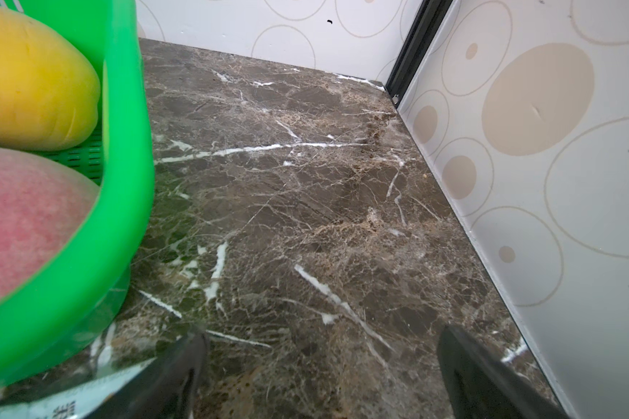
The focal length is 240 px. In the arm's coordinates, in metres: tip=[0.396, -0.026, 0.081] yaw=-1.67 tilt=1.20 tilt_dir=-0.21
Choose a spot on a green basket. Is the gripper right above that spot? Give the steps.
Green basket: at (130, 173)
Where the gripper would land: (297, 369)
Offset right in the picture ≈ -0.078 m
Offset up in the picture ≈ 0.035 m
Picture right, in the arm's axes = (cos(yaw), sin(yaw)) = (cos(-1.67), sin(-1.67)) = (-0.099, -0.995)
Picture up, in the arm's axes = (-sin(yaw), cos(yaw)) = (0.995, -0.099)
Move = offset right × picture right + offset up × picture up = -0.078 × (-0.099, -0.995) + 0.035 × (0.995, -0.099) = (0.043, 0.074) m
Goal = tip + move = (0.396, -0.026) + (0.043, 0.074) = (0.439, 0.048) m
Length of the move = √(0.043² + 0.074²) = 0.086 m
Lined up (within 0.02 m)? 0.086 ≥ 0.02, so no
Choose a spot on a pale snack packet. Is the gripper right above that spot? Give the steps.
Pale snack packet: at (54, 406)
Where the gripper would land: (297, 369)
Offset right in the picture ≈ -0.106 m
Offset up in the picture ≈ -0.019 m
Picture right, in the arm's axes = (cos(yaw), sin(yaw)) = (cos(-1.67), sin(-1.67)) = (-0.099, -0.995)
Picture up, in the arm's axes = (-sin(yaw), cos(yaw)) = (0.995, -0.099)
Move = offset right × picture right + offset up × picture up = -0.106 × (-0.099, -0.995) + (-0.019) × (0.995, -0.099) = (-0.008, 0.107) m
Goal = tip + move = (0.396, -0.026) + (-0.008, 0.107) = (0.388, 0.081) m
Length of the move = √((-0.008)² + 0.107²) = 0.107 m
Lined up (within 0.02 m)? 0.107 ≥ 0.02, so no
